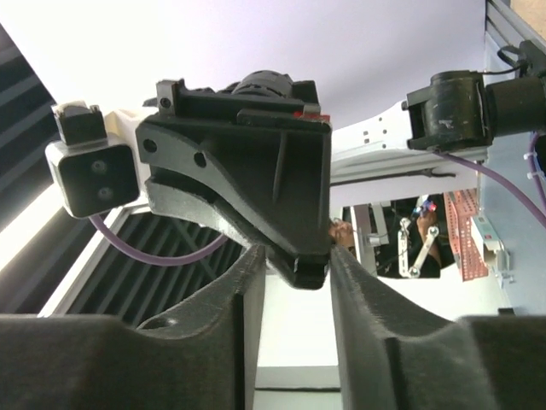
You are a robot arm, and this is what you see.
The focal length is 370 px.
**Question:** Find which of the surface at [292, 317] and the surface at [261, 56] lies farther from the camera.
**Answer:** surface at [292, 317]

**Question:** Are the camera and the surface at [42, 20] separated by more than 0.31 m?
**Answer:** yes

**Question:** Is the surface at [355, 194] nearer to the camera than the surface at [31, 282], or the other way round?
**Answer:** surface at [355, 194]

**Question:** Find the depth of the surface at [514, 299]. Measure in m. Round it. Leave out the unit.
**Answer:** 0.66

